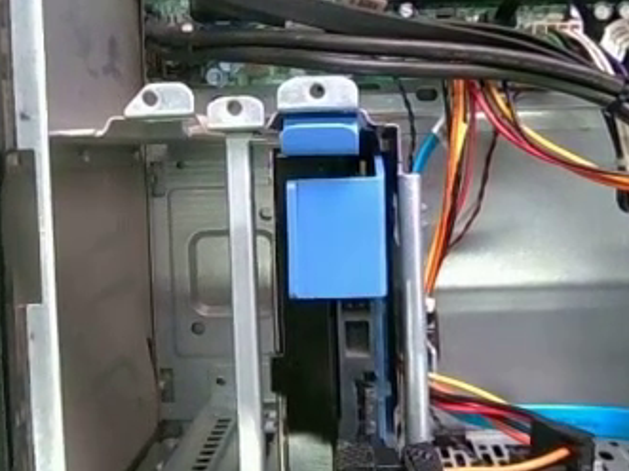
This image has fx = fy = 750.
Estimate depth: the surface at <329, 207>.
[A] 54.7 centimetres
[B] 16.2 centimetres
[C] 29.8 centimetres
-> [B]
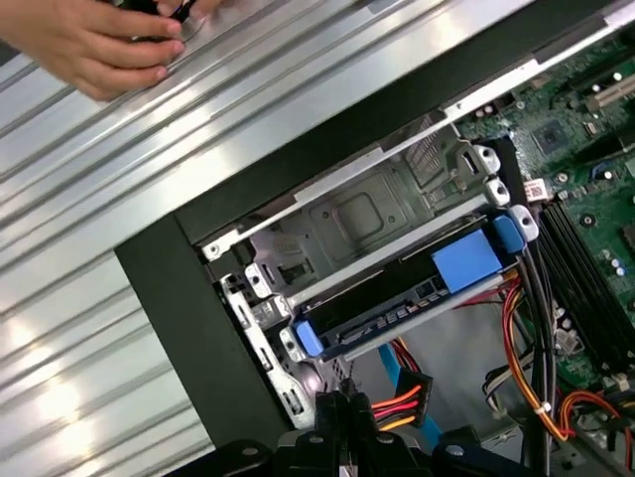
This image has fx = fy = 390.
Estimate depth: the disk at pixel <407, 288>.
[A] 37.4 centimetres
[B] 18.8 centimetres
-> [B]
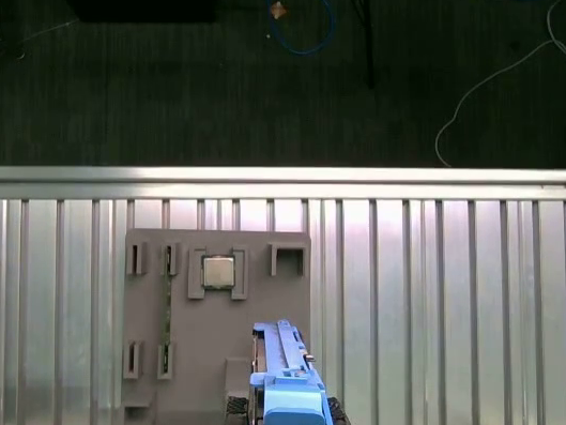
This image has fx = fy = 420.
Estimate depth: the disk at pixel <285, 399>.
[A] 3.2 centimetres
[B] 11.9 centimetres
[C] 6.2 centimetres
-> [B]
